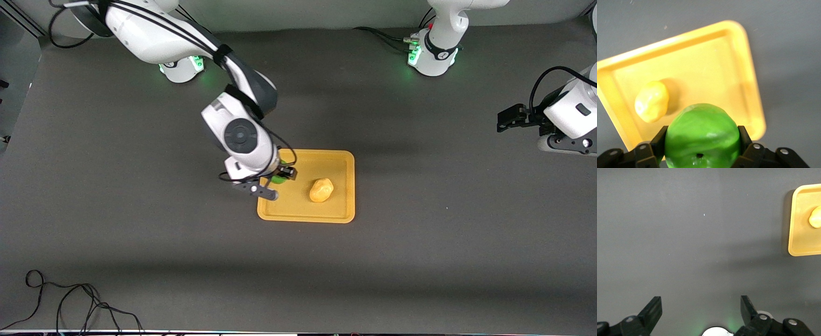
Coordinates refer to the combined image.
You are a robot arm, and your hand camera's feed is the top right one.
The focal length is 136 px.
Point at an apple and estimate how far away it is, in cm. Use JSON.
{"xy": [702, 134], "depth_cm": 11.8}
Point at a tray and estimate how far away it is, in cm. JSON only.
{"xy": [712, 67], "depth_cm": 29.1}
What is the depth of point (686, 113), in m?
0.134
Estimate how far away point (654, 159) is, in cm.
9.0
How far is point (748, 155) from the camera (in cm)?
9.7
